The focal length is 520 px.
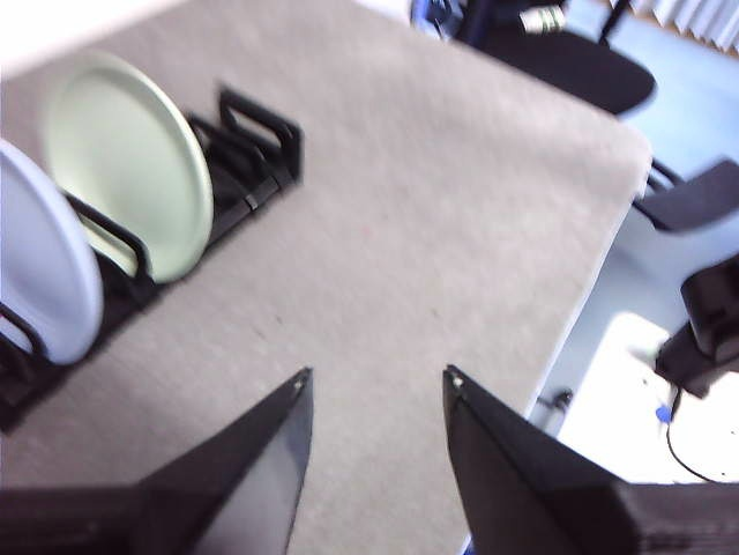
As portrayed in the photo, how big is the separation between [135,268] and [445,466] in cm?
34.5

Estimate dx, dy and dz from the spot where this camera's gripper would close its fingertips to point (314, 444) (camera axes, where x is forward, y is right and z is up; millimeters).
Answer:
(331, -56, -120)

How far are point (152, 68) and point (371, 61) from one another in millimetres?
333

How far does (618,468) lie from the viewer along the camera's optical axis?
0.49 meters

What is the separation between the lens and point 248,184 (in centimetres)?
61.3

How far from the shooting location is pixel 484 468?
9.8 cm

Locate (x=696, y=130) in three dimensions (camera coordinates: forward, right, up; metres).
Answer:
(2.378, 1.437, 0.669)

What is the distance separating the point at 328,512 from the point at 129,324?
0.863ft

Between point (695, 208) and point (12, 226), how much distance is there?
1427 mm

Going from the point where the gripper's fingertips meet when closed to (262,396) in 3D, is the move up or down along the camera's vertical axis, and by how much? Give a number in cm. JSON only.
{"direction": "down", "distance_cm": 8.2}

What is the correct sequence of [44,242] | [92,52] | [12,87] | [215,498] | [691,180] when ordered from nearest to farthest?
1. [215,498]
2. [44,242]
3. [12,87]
4. [92,52]
5. [691,180]

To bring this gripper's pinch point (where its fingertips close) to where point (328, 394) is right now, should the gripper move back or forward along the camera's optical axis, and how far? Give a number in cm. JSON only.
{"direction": "forward", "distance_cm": 36.2}

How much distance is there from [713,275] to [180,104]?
673 millimetres

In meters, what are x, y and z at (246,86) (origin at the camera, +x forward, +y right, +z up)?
(0.777, -0.194, 0.283)

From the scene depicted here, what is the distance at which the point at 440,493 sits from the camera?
0.45 m

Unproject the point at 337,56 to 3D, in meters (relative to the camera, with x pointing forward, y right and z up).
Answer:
(0.857, -0.066, 0.362)

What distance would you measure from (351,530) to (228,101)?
0.49m

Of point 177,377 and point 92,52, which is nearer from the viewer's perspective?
point 177,377

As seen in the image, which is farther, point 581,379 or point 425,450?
point 581,379

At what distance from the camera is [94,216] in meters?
0.48

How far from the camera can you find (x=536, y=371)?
54.1cm

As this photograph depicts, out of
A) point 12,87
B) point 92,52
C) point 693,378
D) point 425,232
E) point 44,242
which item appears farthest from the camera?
point 92,52

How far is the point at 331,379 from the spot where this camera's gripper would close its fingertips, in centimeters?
38.1

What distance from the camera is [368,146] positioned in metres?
0.73

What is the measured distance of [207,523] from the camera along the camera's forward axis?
71 millimetres

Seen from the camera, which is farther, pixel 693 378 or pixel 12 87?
pixel 12 87

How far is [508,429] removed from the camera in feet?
0.32
